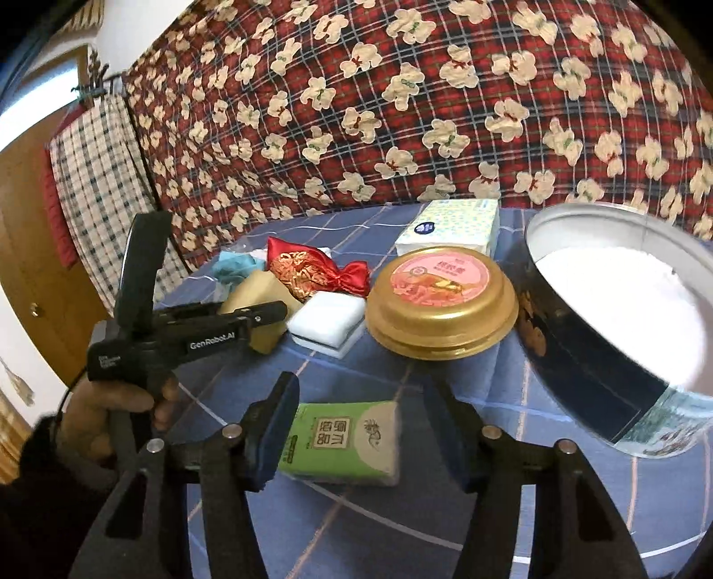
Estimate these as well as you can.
Relative to the camera, the spot at pixel (140, 216) sits at a depth of 4.9 inches.
Comparing how far the spot at pixel (451, 194) and the spot at pixel (343, 426) are from the camera, the nearer is the spot at pixel (343, 426).
Comparing the spot at pixel (277, 400) with the spot at pixel (151, 303), the object at greater depth is the spot at pixel (151, 303).
The depth at the spot at pixel (443, 340) is 6.4 inches.
In this image, the depth of the spot at pixel (396, 83) is roughly 12.7 inches.
The Euclidean distance from the spot at pixel (451, 194) to the spot at pixel (151, 303) measures 18.5 inches.
A string stretched from the spot at pixel (277, 400) to the spot at pixel (396, 83) would measure 18.0 inches.
From the spot at pixel (443, 340) to the spot at pixel (140, 216) it is 8.2 inches.
